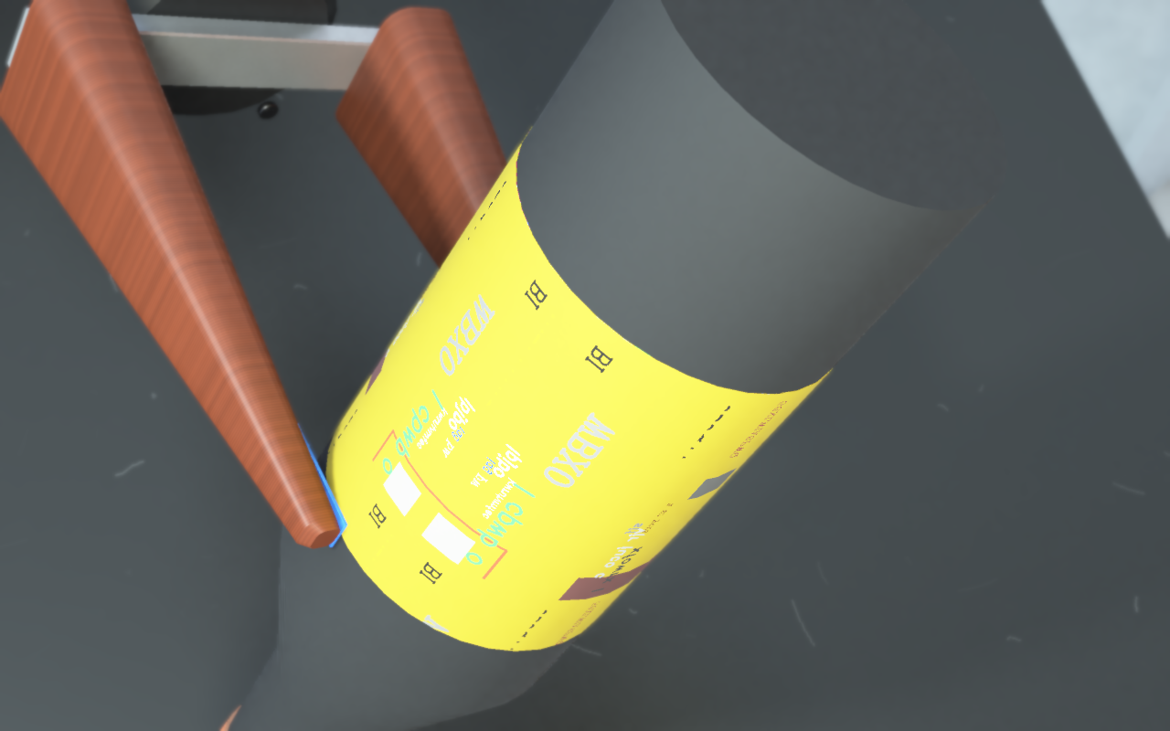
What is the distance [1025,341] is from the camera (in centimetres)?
46.0

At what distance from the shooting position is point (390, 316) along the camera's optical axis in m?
0.461

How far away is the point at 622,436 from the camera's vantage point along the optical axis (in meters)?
0.235

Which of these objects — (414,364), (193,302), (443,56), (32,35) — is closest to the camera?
(414,364)

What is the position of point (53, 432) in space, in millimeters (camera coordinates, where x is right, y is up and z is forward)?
(-149, -19, 443)

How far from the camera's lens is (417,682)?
28.2cm

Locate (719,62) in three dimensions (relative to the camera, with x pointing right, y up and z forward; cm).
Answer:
(1.7, 3.9, 20.3)

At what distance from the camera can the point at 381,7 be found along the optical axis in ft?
1.671

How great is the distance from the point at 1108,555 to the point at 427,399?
0.251 metres

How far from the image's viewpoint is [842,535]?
434mm

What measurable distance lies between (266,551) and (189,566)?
2.1 cm

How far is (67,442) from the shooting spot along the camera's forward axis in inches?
17.40

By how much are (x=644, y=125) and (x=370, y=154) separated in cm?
16.5

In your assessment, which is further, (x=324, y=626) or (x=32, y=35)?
(x=32, y=35)

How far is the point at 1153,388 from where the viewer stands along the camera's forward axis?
45.4cm

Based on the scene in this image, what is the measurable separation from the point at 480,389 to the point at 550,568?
3.5 centimetres

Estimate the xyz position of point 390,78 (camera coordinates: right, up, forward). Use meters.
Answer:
(-0.044, 0.065, 0.354)

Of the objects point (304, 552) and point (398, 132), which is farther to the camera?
point (398, 132)

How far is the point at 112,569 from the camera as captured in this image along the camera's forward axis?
426 millimetres

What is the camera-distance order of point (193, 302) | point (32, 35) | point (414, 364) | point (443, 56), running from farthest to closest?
point (443, 56) > point (32, 35) > point (193, 302) > point (414, 364)

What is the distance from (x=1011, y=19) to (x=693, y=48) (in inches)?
13.39

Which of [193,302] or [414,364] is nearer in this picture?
[414,364]

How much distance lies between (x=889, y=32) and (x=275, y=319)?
0.869ft
